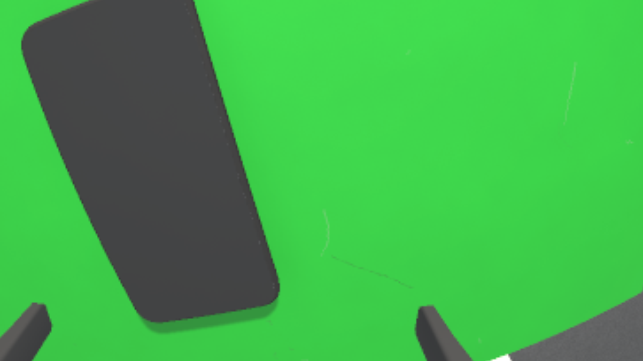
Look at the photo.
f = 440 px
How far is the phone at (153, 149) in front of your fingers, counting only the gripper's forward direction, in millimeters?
85 millimeters
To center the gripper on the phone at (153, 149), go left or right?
left
